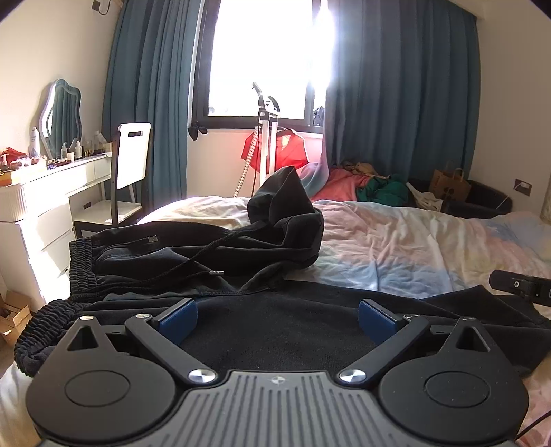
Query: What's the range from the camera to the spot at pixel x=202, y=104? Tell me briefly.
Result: In this image, the depth of the spot at pixel x=202, y=104 is roughly 183.7 centimetres.
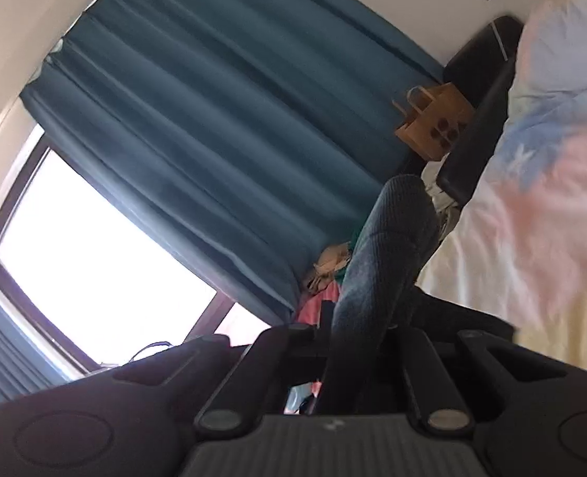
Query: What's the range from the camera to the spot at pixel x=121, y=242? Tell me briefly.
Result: In this image, the depth of the spot at pixel x=121, y=242 is roughly 188.6 centimetres.
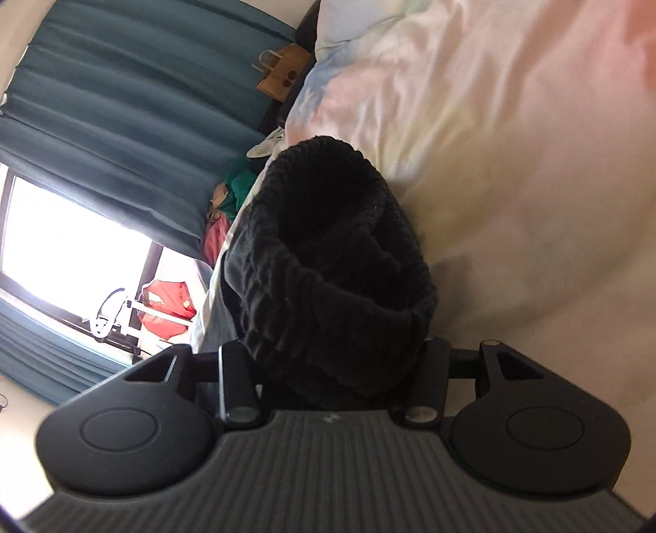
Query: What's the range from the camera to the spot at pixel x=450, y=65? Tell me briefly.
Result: In this image, the depth of the spot at pixel x=450, y=65 is roughly 21.8 centimetres.
